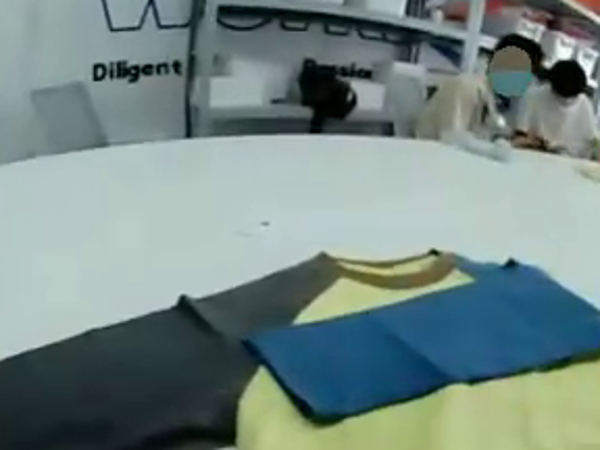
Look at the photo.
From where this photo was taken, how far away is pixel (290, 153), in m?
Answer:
Somewhere near 0.878 m.
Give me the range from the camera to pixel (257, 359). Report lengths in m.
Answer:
Maybe 0.265 m.
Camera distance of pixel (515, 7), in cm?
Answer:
It's about 307.4 cm away.
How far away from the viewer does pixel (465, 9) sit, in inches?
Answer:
96.7 in or so.
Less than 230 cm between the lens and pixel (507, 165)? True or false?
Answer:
True.
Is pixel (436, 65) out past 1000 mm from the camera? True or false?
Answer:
True.
